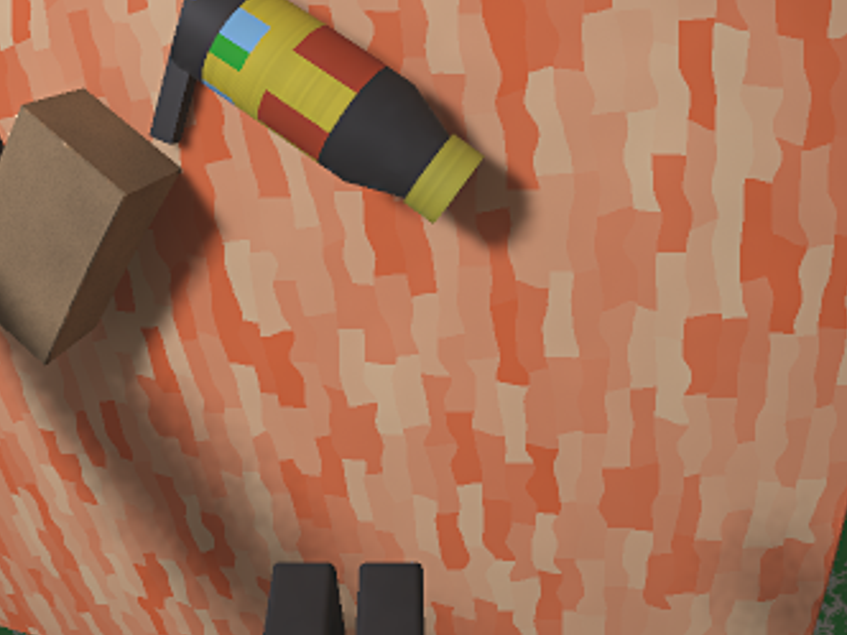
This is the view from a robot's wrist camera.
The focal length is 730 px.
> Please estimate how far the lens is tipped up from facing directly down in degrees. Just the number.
27
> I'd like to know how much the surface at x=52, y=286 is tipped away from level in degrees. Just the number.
0
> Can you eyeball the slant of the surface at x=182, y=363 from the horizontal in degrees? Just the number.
0
